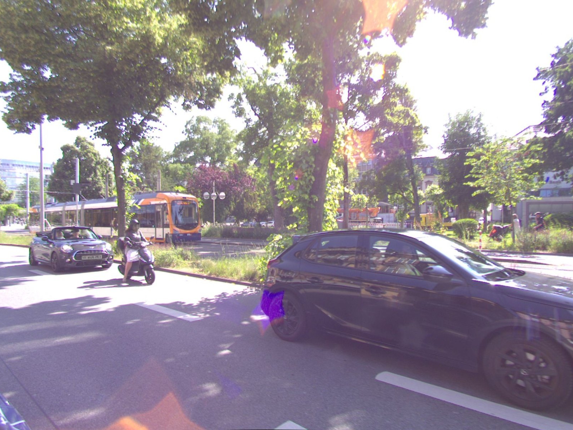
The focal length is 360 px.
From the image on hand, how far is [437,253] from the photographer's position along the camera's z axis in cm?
353

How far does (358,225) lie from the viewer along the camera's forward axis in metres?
4.66

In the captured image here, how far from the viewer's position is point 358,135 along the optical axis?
28.9 feet

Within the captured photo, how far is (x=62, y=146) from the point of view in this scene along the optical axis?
5833 cm

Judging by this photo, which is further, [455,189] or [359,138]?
[455,189]

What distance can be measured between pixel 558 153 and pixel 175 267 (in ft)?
87.2

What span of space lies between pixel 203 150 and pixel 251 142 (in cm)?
4011

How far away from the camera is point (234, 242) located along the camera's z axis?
24.9 m

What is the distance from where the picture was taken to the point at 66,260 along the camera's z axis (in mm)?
10422

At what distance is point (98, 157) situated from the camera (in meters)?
59.5

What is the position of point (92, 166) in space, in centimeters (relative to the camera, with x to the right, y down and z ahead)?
(-3200, -774, 5777)

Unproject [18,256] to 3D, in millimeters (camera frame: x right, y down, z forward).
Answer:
(-12016, 1804, 15532)

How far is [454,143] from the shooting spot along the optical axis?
40954 mm

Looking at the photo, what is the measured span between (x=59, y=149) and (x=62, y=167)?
125 inches

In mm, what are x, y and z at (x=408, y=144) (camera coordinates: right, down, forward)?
(15687, -8769, 46447)

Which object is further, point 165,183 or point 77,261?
point 165,183

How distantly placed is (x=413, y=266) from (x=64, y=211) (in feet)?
117

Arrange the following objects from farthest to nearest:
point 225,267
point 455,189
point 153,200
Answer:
point 455,189, point 153,200, point 225,267

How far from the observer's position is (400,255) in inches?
186

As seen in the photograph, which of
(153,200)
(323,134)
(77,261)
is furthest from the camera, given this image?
(153,200)

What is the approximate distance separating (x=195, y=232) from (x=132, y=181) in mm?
8142

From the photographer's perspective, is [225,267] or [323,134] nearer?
[323,134]

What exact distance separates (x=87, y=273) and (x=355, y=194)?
323 inches
